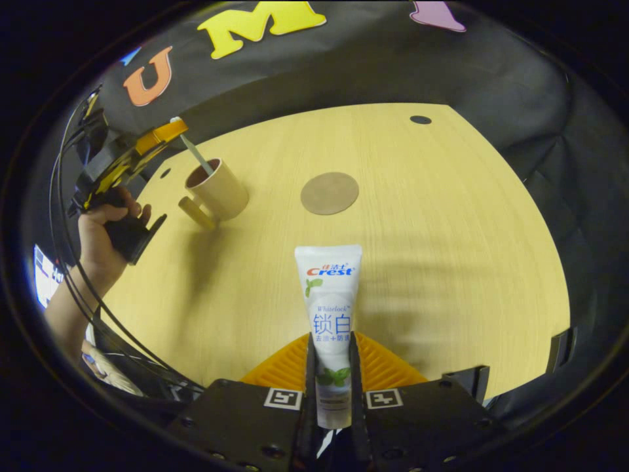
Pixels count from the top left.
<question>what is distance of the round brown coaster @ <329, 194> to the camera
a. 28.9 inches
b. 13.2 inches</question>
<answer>b</answer>
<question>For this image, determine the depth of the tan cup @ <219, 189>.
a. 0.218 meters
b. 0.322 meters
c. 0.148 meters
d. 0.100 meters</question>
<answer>b</answer>
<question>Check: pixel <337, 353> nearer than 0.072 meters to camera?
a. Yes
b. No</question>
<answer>b</answer>
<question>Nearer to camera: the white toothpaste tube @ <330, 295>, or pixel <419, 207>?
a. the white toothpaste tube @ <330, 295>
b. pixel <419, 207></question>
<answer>a</answer>
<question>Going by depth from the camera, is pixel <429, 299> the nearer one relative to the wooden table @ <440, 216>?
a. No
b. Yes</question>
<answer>b</answer>
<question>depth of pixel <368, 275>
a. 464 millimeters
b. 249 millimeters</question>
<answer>b</answer>
